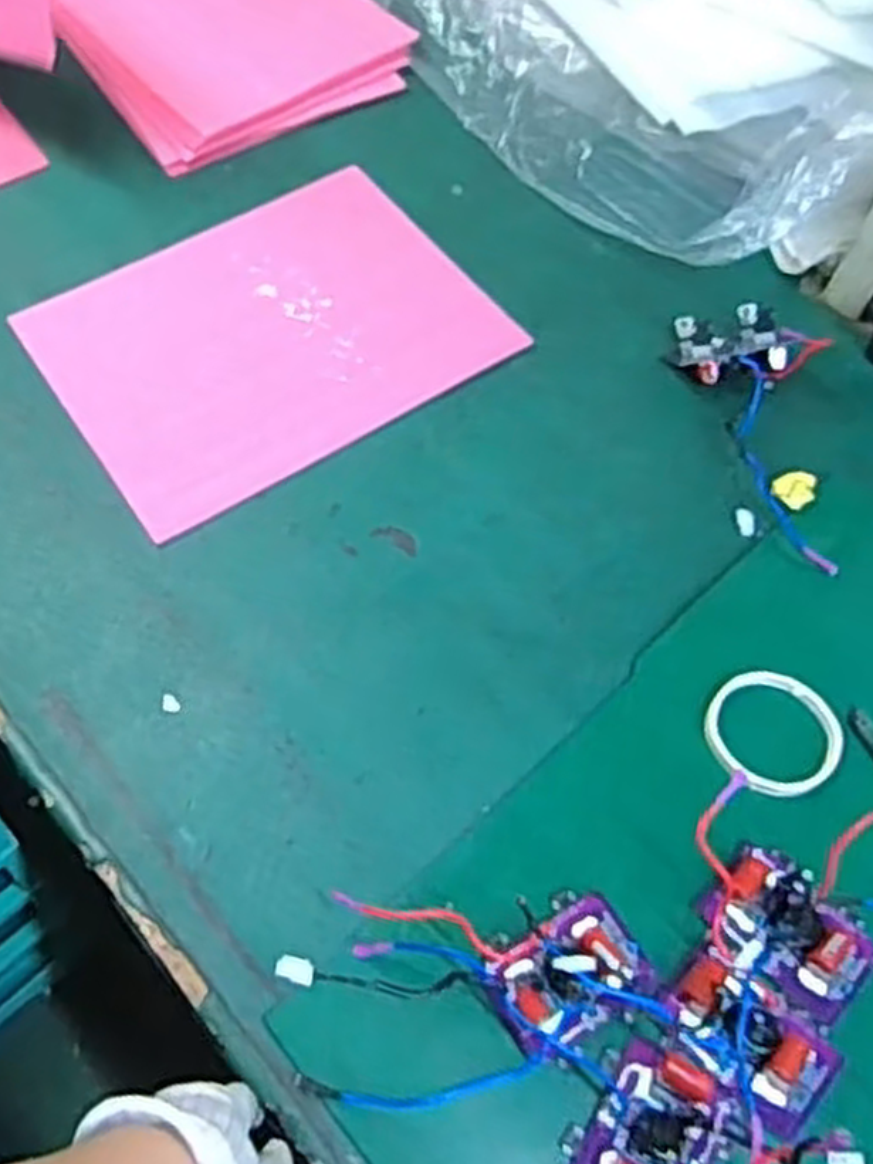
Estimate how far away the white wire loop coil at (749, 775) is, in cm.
78.2
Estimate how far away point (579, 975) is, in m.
0.669
